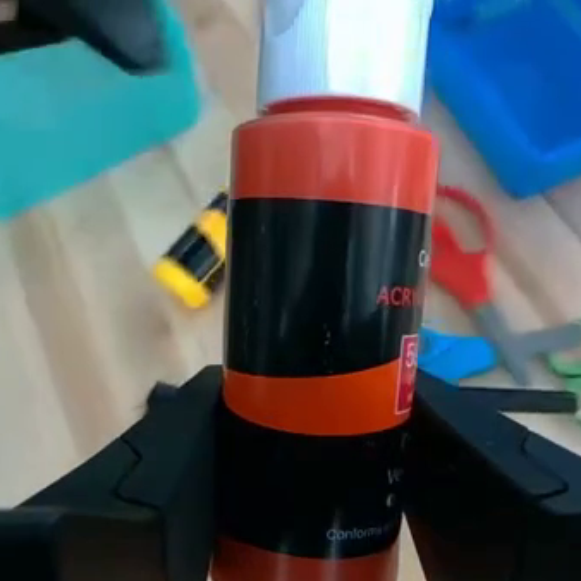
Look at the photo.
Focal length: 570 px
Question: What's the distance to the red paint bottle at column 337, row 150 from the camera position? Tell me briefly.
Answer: Roughly 7.6 cm.

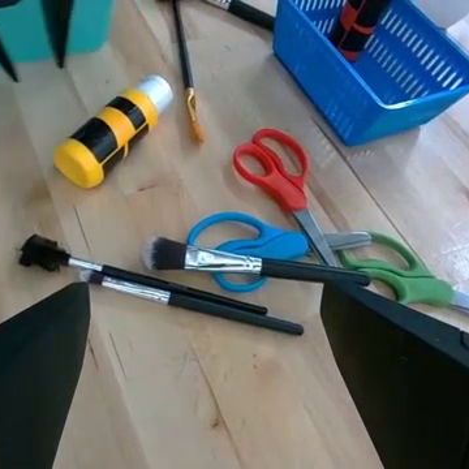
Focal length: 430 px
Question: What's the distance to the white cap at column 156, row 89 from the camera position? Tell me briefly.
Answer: Roughly 30.9 cm.

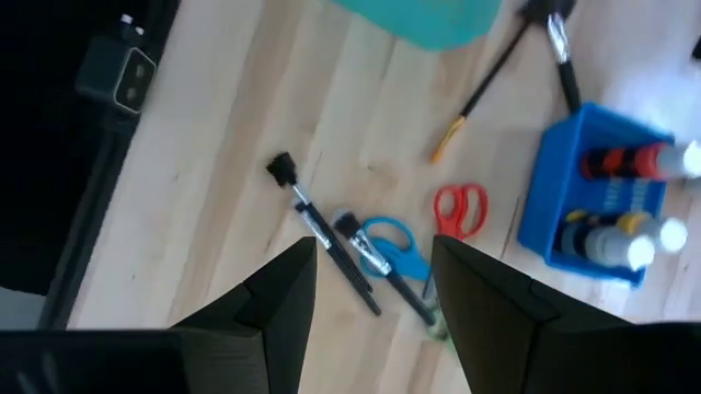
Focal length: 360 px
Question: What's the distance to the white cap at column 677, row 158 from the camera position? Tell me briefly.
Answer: Roughly 29.5 cm.

